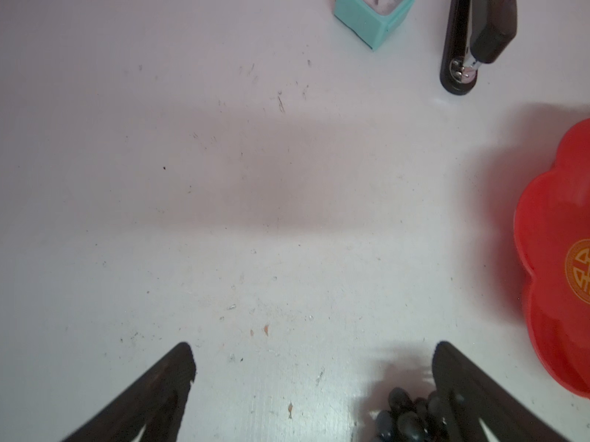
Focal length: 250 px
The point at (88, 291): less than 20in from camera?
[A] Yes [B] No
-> [A]
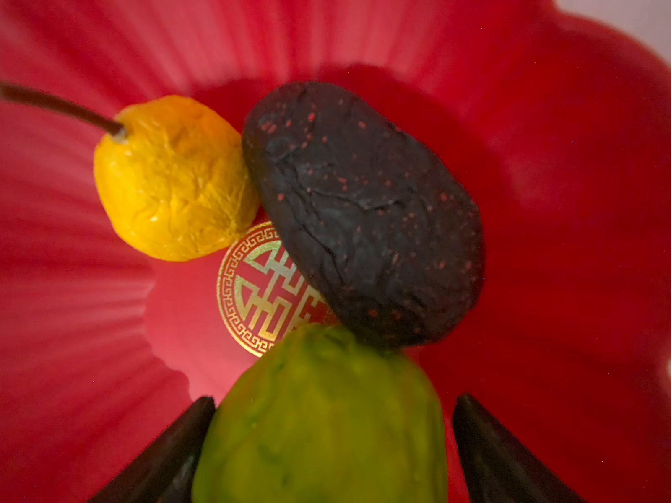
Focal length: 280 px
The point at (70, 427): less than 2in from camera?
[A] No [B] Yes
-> [A]
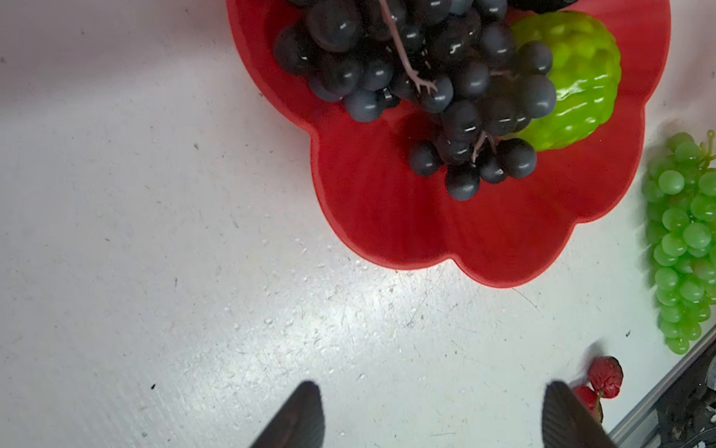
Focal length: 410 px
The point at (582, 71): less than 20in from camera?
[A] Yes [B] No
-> [A]
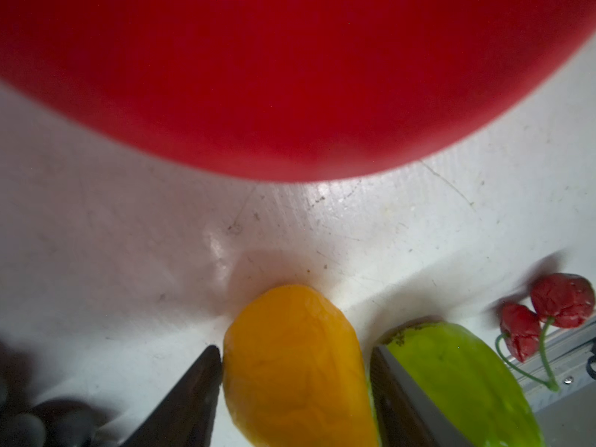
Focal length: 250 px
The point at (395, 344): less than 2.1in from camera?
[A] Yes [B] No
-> [B]
